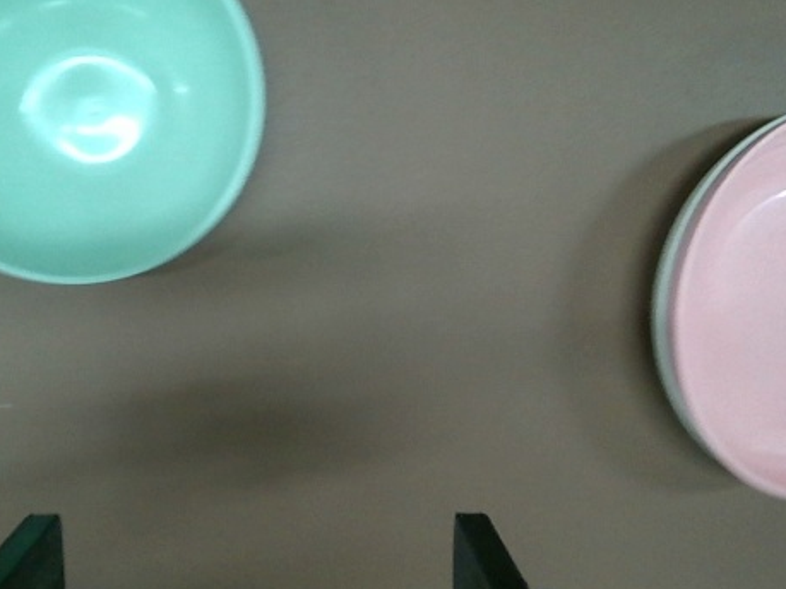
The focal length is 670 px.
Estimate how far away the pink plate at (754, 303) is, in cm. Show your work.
Physical size ≈ 17.0 cm
Edge pixels: (751, 137), (751, 483)
Size in the image = 483 − 137 = 346 px
Depth = focal length × physical size / size in the image = 670 × 17.0 / 346 = 32.9 cm
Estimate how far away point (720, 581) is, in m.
0.368
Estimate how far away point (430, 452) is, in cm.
33.0
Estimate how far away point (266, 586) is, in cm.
32.5
